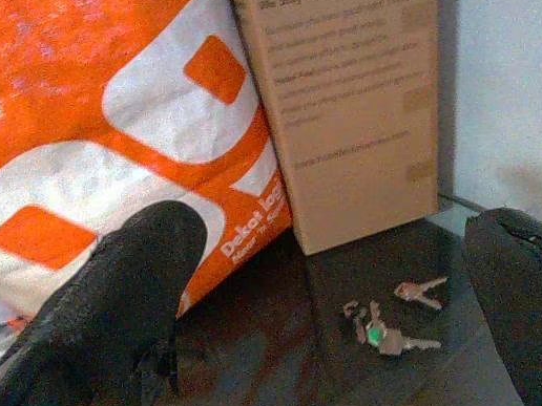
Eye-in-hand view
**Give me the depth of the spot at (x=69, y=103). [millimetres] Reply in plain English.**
313 mm.

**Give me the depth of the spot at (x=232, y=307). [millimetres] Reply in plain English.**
459 mm.

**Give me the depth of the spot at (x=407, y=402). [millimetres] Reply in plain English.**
339 mm.

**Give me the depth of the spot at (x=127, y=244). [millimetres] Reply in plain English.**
77 mm.

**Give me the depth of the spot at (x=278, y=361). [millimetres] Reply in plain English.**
395 mm.

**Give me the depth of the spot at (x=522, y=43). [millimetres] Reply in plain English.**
389 mm.

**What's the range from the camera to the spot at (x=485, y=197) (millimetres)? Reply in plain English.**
Roughly 512 mm.

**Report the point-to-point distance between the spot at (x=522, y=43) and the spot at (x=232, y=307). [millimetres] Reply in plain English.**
Roughly 390 mm.

